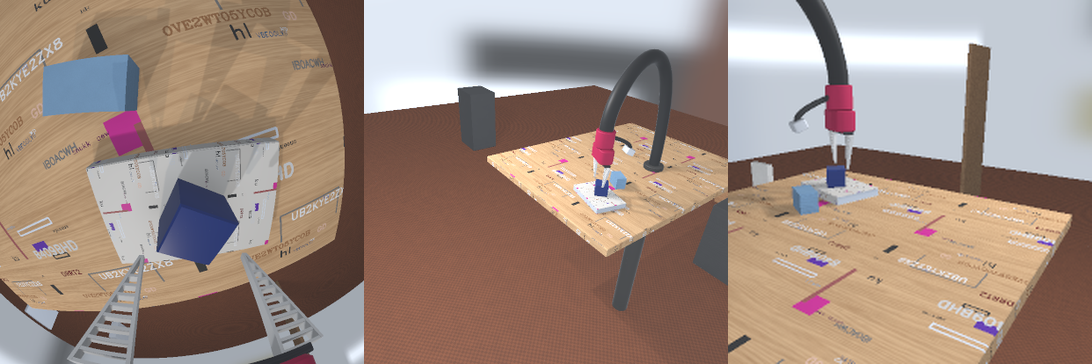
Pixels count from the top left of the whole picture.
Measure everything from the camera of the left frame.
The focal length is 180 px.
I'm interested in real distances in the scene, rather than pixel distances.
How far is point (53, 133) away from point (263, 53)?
0.23 metres

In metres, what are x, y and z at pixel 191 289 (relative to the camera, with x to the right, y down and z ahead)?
(0.018, 0.171, 0.257)

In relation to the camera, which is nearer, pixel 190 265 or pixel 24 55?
pixel 24 55

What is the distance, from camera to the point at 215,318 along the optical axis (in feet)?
6.57

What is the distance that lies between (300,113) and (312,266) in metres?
2.46

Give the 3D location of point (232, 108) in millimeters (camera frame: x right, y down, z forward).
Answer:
(48, -68, 158)

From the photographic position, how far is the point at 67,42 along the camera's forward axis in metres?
0.12

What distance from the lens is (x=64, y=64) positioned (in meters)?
0.09

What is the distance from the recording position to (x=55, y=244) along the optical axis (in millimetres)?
211

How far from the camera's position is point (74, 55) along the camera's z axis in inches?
4.95

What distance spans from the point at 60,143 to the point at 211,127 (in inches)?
6.06

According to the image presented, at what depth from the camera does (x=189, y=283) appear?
0.25 meters

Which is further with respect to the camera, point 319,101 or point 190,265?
point 190,265

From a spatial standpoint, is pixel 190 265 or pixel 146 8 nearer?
pixel 146 8

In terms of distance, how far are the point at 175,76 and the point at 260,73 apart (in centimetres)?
8.2

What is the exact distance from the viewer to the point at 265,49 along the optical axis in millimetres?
135

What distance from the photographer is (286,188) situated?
0.20 metres
